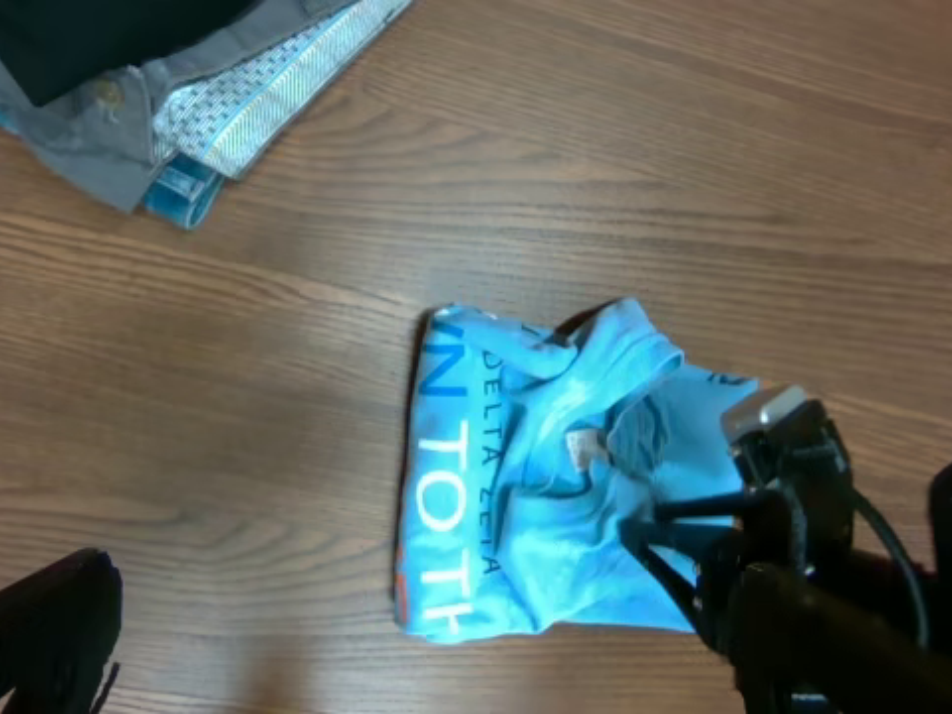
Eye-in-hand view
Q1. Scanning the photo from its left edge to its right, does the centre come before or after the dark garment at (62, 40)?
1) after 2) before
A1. 1

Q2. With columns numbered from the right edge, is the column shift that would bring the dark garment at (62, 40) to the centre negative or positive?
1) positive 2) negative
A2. 2

